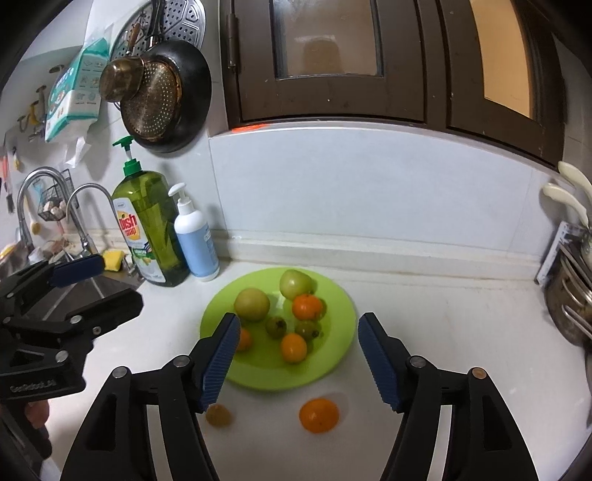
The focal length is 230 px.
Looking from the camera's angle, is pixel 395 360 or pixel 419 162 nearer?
pixel 395 360

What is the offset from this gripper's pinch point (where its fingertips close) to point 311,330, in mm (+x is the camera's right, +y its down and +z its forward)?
(15, 61, 152)

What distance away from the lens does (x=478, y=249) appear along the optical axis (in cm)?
34.1

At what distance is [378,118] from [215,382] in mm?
412

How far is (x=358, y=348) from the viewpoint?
280 mm

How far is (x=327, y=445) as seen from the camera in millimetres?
177

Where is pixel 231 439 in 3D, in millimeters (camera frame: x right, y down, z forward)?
(-74, 204, 183)

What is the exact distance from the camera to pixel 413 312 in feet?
1.04

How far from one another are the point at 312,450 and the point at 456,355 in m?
0.23

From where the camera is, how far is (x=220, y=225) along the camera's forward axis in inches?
17.35

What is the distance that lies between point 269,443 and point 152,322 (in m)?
0.28

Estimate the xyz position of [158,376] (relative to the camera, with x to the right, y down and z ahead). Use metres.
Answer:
(-0.054, 0.047, 0.066)

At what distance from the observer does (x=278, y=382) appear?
23.4 centimetres

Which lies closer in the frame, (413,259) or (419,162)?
(419,162)

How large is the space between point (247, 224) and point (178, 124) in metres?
0.23

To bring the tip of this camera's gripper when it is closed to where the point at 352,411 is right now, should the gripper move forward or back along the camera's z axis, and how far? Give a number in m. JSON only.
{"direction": "forward", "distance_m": 0.079}

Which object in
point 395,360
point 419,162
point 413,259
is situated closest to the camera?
point 395,360

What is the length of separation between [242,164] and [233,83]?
172 mm

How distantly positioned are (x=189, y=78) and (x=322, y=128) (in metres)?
0.23

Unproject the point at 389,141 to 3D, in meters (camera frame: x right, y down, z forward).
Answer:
(0.132, -0.165, 0.286)

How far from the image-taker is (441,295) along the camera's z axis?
33.8 centimetres

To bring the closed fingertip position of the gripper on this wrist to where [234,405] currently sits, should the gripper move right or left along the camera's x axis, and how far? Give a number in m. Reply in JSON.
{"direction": "left", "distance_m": 0.078}

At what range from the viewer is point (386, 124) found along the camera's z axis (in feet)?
1.04

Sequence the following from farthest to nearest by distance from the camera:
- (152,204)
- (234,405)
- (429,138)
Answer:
(152,204) → (429,138) → (234,405)

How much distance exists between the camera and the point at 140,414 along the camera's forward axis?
5.2 cm

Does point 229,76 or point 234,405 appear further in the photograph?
point 229,76

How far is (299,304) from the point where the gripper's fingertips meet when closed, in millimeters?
179
